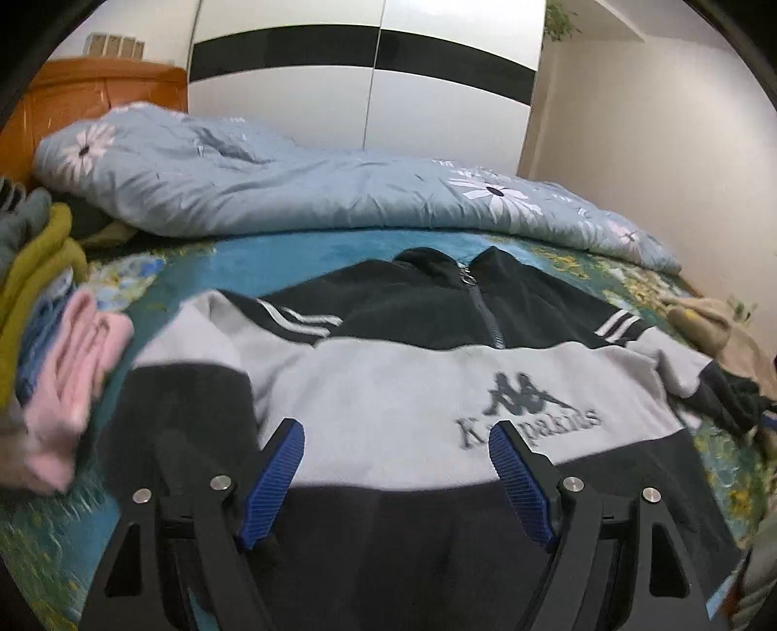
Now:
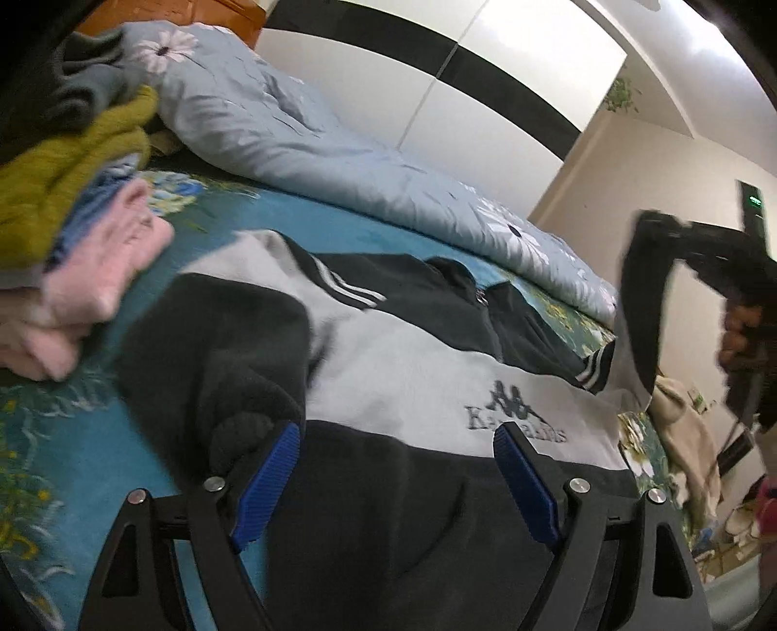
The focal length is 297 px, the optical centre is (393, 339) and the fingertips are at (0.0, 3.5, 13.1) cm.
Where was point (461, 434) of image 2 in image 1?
[452, 459]
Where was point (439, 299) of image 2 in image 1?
[415, 297]
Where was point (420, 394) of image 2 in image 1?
[393, 423]
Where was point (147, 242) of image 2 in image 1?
[108, 343]
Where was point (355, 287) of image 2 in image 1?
[311, 318]
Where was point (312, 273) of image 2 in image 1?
[261, 320]
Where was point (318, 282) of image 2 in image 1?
[269, 327]
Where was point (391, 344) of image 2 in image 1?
[352, 373]
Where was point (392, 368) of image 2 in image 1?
[353, 403]
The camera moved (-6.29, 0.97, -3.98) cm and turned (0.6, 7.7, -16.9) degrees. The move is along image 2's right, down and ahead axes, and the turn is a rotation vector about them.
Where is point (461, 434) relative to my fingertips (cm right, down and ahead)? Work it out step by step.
Match in image 1: (452, 459)
Lens distortion: small
With the camera's turn undone = (452, 459) rotated by (-0.6, -7.7, 16.9) degrees = (375, 468)
Shift in x = 375 − 461 = -86 px
Pixels from centre = 375 − 393 = -18 px
Depth = (focal length × move right − pixels from centre × move ahead) ÷ shift = (297 × (-6.29) − (-18) × (-3.98)) ÷ (-86) = (-1868.13 − 71.64) ÷ (-86) = -1939.77 ÷ (-86) = 22.6 cm
Right of the camera ≈ 5.5 cm
Down from the camera ≈ 7.6 cm
From the fingertips = (right, down, depth) − fingertips = (5.5, 7.6, 22.6) − (0.0, 3.5, 13.1) = (5.5, 4.1, 9.5) cm
Between the fingers? no
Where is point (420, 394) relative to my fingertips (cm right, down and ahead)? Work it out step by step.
Match in image 1: (393, 423)
Lens distortion: small
With the camera's turn undone = (393, 423) rotated by (-0.6, -7.7, 16.9) degrees = (328, 418)
Shift in x = 328 − 420 = -92 px
Pixels from centre = 328 − 393 = -65 px
Depth = (focal length × move right − pixels from centre × move ahead) ÷ shift = (297 × (-6.29) − (-65) × (-3.98)) ÷ (-92) = (-1868.13 − 258.7) ÷ (-92) = -2126.83 ÷ (-92) = 23.1 cm
Right of the camera = (x − centre x) × depth ÷ focal length = (420 − 393) × 23.1 ÷ 297 = 2.1 cm
Down from the camera = (y − centre y) × depth ÷ focal length = (394 − 339) × 23.1 ÷ 297 = 4.3 cm
From the fingertips = (right, down, depth) − fingertips = (2.1, 4.3, 23.1) − (0.0, 3.5, 13.1) = (2.1, 0.8, 10.0) cm
Between the fingers? no
